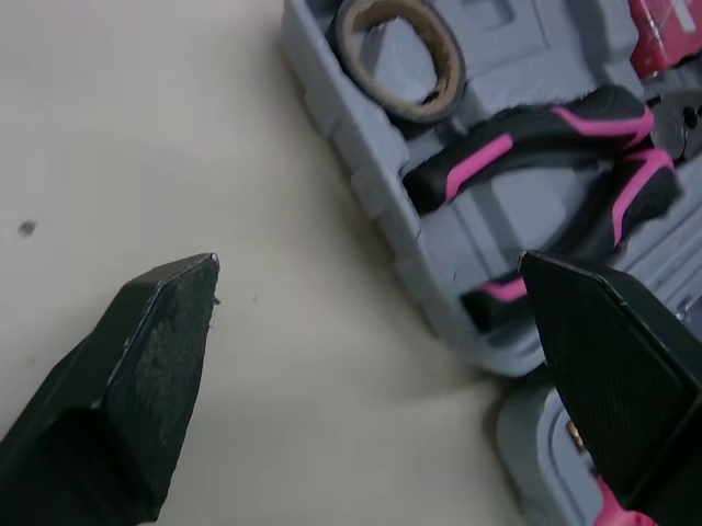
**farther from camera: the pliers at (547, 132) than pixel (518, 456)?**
yes

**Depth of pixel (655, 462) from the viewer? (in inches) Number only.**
2.3

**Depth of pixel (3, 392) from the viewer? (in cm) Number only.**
8.6

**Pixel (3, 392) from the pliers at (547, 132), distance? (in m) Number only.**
0.155

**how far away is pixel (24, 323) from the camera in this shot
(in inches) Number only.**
3.6

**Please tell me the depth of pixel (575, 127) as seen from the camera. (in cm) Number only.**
13.6

